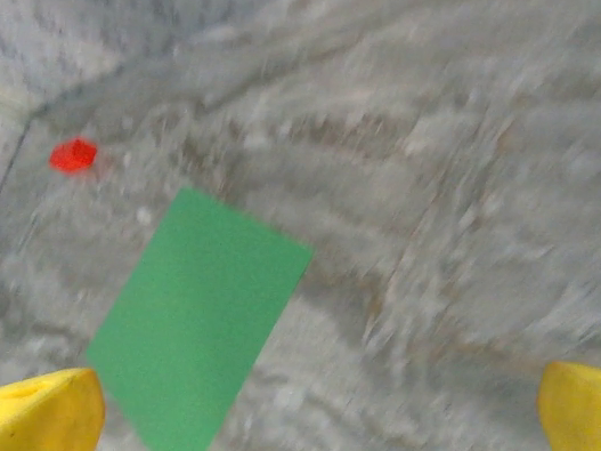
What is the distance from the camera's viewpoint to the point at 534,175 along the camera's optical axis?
0.256 m

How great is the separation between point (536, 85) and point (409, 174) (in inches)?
3.82

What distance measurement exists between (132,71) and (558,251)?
612mm

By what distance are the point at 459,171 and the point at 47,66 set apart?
70.1cm

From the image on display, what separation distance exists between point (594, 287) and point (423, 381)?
4.01 inches

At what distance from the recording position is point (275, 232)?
14.15 inches

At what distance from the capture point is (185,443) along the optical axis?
33.1 cm

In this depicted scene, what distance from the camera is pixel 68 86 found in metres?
0.750

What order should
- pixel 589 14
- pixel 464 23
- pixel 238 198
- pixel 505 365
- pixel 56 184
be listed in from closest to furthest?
pixel 505 365, pixel 589 14, pixel 464 23, pixel 238 198, pixel 56 184

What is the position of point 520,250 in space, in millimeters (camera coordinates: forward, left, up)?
(244, -123, -14)

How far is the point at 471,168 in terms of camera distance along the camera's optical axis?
0.281 metres

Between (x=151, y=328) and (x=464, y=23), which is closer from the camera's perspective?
(x=464, y=23)

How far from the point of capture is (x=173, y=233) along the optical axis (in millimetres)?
438

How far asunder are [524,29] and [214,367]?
330 millimetres

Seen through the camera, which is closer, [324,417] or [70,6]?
[324,417]

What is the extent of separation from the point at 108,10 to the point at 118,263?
346mm

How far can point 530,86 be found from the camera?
27.8 centimetres

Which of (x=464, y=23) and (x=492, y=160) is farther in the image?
(x=464, y=23)

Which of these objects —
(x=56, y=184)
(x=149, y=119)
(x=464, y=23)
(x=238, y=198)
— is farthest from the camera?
(x=56, y=184)

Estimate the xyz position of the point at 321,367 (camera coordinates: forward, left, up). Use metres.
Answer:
(0.290, -0.013, -0.092)

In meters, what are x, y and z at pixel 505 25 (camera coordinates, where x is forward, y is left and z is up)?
(0.306, -0.146, 0.142)

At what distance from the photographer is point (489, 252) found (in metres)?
0.254

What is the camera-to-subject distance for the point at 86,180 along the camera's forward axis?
597mm
